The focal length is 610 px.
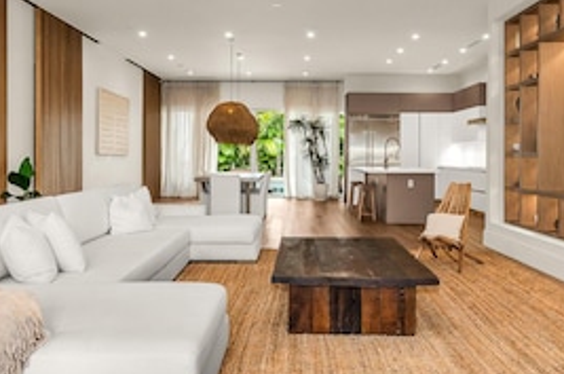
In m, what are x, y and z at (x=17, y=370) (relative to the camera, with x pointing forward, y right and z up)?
(2.20, -0.94, -0.65)

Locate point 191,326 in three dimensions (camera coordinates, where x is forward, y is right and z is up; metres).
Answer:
(2.43, -0.36, -0.55)

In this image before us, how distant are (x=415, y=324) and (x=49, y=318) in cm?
214

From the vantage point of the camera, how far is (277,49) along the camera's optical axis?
9.83 meters

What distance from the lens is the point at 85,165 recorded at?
9214 millimetres

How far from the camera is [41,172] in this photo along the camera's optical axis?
7.46 meters

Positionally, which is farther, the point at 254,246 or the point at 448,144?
the point at 448,144

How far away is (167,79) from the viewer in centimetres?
1341

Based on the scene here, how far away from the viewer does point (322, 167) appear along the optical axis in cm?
1339

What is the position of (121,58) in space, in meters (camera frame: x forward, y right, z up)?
(10.78, -2.87, 2.32)

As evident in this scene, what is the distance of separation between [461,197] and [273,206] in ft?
21.1

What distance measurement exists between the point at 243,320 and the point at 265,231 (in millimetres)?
4383

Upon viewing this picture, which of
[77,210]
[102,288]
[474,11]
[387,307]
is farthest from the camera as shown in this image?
[474,11]

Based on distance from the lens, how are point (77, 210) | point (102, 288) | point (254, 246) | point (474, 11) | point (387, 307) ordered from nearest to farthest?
point (102, 288) → point (387, 307) → point (77, 210) → point (254, 246) → point (474, 11)

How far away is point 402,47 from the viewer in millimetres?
9611

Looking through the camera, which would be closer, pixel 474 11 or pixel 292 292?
pixel 292 292

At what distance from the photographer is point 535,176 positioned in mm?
6288

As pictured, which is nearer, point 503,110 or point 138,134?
point 503,110

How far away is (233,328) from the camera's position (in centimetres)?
380

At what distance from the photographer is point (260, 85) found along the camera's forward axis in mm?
13346

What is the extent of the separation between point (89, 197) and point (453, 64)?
8.18 m

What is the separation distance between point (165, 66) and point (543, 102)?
7.81m

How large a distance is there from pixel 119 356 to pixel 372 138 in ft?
34.9
